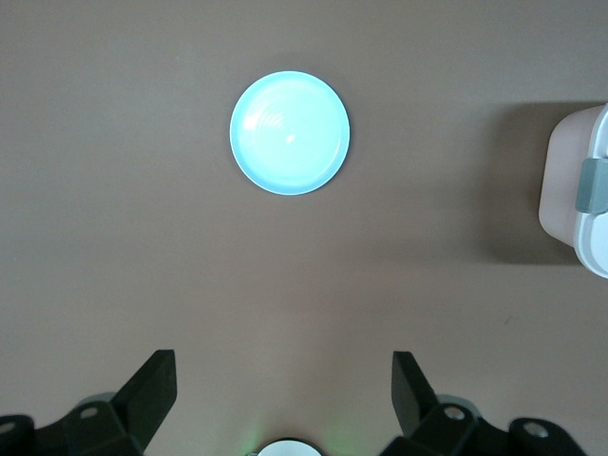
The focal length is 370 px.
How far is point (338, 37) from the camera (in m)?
0.547
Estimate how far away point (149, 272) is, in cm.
64.8
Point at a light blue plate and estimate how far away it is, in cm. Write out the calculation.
Location: (290, 130)
Opposite edges: (289, 71), (289, 194)
Size in pixels = 194 - 71 = 123 px
Real size ~ 18.4 cm
Depth = focal length * real size / size in pixels = 370 * 18.4 / 123 = 55.3 cm
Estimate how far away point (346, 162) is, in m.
0.589
